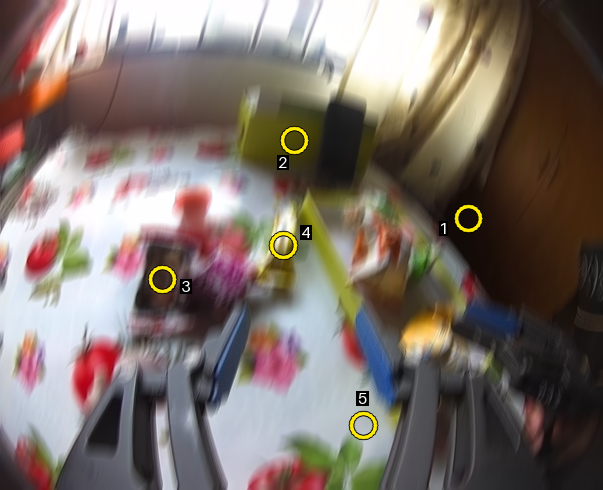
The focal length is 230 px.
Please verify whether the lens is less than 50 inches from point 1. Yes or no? Yes
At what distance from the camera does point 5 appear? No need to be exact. 6 inches
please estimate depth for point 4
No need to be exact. 9 inches
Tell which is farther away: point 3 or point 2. Point 2
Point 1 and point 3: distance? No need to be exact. 42 inches
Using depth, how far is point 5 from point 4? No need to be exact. 7 inches
